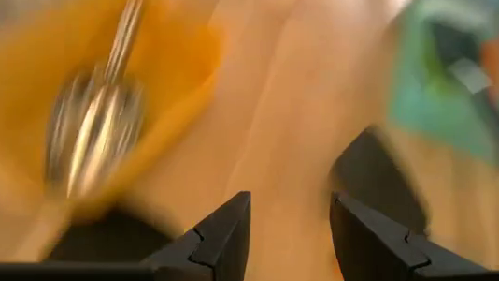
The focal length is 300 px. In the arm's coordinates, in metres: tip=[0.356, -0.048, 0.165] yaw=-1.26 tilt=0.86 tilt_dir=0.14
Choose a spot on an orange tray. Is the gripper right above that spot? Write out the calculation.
Orange tray: pixel (16, 92)
Where the gripper would land: (234, 269)
Offset right in the picture ≈ -0.203 m
Offset up in the picture ≈ 0.138 m
Picture right, in the arm's axes = (cos(yaw), sin(yaw)) = (cos(-1.26), sin(-1.26)) = (0.306, -0.952)
Picture up, in the arm's axes = (-sin(yaw), cos(yaw)) = (0.952, 0.306)
Move = offset right × picture right + offset up × picture up = -0.203 × (0.306, -0.952) + 0.138 × (0.952, 0.306) = (0.069, 0.235) m
Target = tip + move = (0.356, -0.048) + (0.069, 0.235) = (0.425, 0.187) m
Length of the move = √(0.069² + 0.235²) = 0.245 m
Lined up (within 0.02 m)? 0.245 ≥ 0.02, so no
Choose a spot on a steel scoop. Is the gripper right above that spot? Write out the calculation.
Steel scoop: pixel (95, 121)
Where the gripper would land: (234, 269)
Offset right in the picture ≈ -0.131 m
Offset up in the picture ≈ 0.116 m
Picture right, in the arm's axes = (cos(yaw), sin(yaw)) = (cos(-1.26), sin(-1.26)) = (0.306, -0.952)
Picture up, in the arm's axes = (-sin(yaw), cos(yaw)) = (0.952, 0.306)
Move = offset right × picture right + offset up × picture up = -0.131 × (0.306, -0.952) + 0.116 × (0.952, 0.306) = (0.070, 0.160) m
Target = tip + move = (0.356, -0.048) + (0.070, 0.160) = (0.426, 0.112) m
Length of the move = √(0.070² + 0.160²) = 0.175 m
Lined up (within 0.02 m)? 0.175 ≥ 0.02, so no
